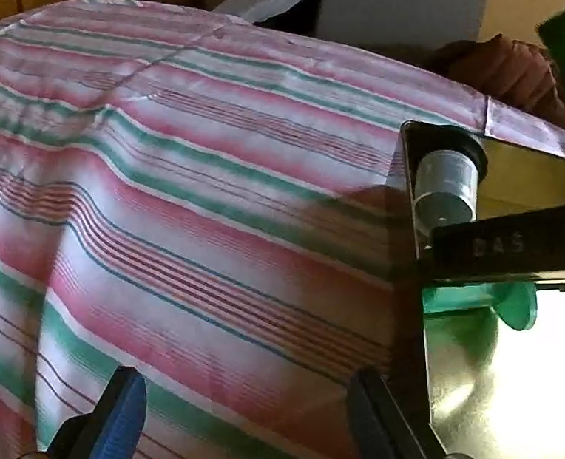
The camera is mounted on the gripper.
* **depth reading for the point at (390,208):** 30.2 centimeters
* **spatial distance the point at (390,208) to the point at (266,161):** 10.3 centimeters
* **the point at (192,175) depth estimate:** 32.6 centimeters
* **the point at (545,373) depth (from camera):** 22.7 centimeters
